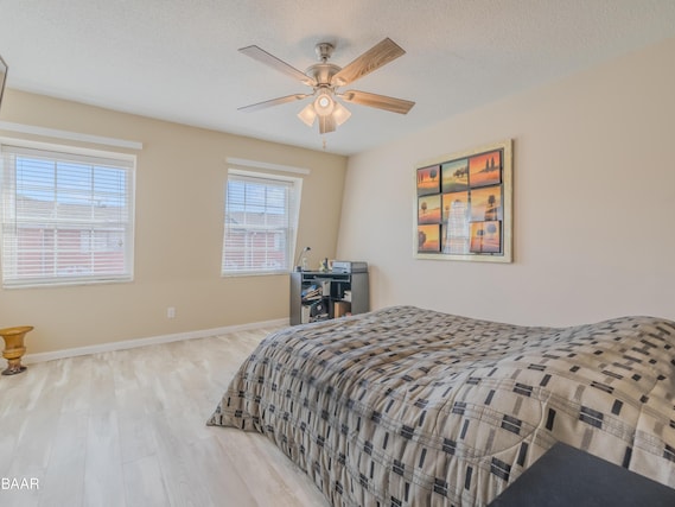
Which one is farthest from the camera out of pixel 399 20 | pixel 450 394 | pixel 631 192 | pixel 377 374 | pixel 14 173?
pixel 14 173

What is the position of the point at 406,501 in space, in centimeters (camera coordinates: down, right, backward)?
(82, 23, -111)

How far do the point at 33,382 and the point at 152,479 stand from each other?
1932 mm

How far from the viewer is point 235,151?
4.10 metres

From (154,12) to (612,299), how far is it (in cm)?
369

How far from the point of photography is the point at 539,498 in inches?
20.9

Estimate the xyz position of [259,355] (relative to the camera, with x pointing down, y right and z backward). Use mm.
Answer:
(637, -493, -2040)

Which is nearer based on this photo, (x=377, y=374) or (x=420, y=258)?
(x=377, y=374)

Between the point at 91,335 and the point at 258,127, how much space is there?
2.91 metres

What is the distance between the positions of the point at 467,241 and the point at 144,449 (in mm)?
3210

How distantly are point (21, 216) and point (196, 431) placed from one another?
2.82 metres

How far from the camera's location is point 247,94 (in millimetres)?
2941

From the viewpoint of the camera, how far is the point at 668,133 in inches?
92.2

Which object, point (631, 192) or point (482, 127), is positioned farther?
point (482, 127)

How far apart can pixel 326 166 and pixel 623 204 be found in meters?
3.45

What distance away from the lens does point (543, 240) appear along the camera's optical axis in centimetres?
297

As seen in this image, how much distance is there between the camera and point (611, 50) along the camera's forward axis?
2.43 metres

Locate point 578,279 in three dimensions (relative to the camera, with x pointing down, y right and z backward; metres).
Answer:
(0.21, 1.94, -2.76)

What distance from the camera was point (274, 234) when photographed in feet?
15.8

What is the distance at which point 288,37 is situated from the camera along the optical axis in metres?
2.17

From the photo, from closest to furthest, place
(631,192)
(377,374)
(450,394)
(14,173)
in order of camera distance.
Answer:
1. (450,394)
2. (377,374)
3. (631,192)
4. (14,173)

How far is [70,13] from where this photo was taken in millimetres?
1911

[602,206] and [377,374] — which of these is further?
[602,206]
